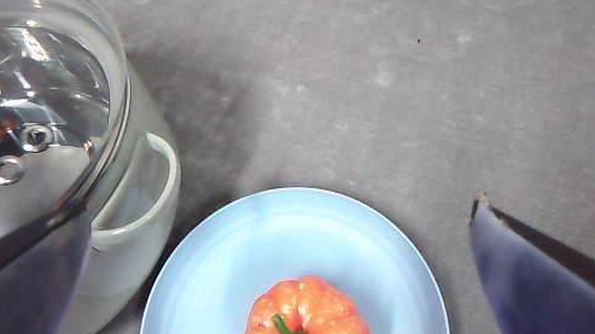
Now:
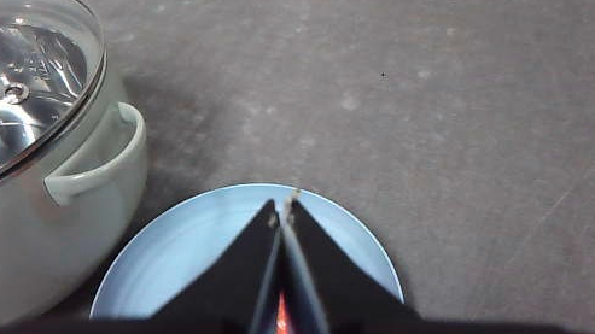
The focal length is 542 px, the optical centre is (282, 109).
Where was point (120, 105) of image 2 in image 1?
[149, 137]
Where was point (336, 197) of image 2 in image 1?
[373, 193]
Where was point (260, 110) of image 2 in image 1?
[289, 89]
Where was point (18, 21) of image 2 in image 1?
[30, 23]
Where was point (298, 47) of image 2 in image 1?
[326, 8]
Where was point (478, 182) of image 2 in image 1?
[522, 172]
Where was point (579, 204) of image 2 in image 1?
out of view
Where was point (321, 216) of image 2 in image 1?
[360, 220]
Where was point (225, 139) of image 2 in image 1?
[255, 125]
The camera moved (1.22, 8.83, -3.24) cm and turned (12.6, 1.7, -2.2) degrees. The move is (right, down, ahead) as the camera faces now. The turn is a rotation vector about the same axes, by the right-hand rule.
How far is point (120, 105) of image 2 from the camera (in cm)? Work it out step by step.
Match in image 1: (149, 137)
Lens distortion: small
Corrected for the turn = (149, 137) rotated by (-12.6, -1.7, 2.2) degrees = (123, 255)
Shift in y = 255 − 105 = 150 px
Pixels from centre = 255 − 109 = 146 px
Depth = (focal length × move down − pixels from centre × move ahead) ÷ shift = (542 × 8.83 − 146 × (-3.24)) ÷ 150 = (4785.86 − (-473.04)) ÷ 150 = 5258.9 ÷ 150 = 35.1 cm
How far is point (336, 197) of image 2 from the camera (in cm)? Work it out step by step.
Match in image 1: (373, 193)
Lens distortion: small
Corrected for the turn = (373, 193) rotated by (-12.6, -1.7, 2.2) degrees = (356, 324)
Shift in y = 324 − 197 = 127 px
Pixels from centre = 324 − 109 = 215 px
Depth = (focal length × move down − pixels from centre × move ahead) ÷ shift = (542 × 8.83 − 215 × (-3.24)) ÷ 127 = (4785.86 − (-696.6)) ÷ 127 = 5482.46 ÷ 127 = 43.2 cm
